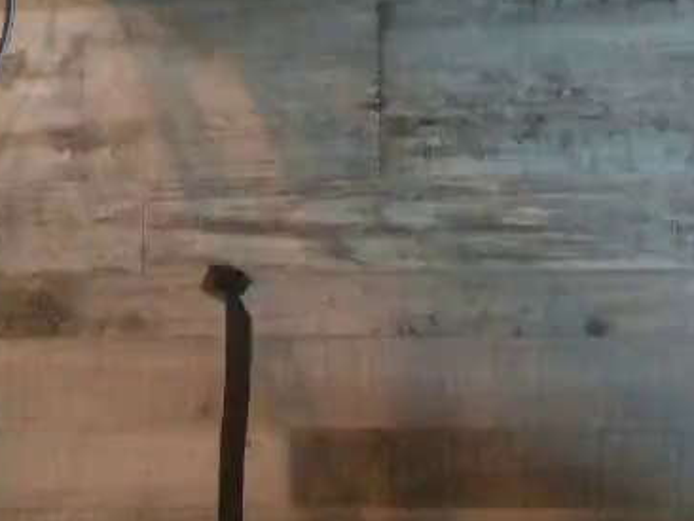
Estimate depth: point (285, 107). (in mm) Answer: It's roughly 853mm from the lens.
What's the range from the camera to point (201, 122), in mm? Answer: 862mm from the camera.
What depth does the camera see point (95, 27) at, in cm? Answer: Around 87.7cm.
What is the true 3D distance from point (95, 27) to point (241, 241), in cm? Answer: I get 19.9cm.
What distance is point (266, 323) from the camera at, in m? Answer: It's about 0.849m away.
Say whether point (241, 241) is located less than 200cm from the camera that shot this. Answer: yes
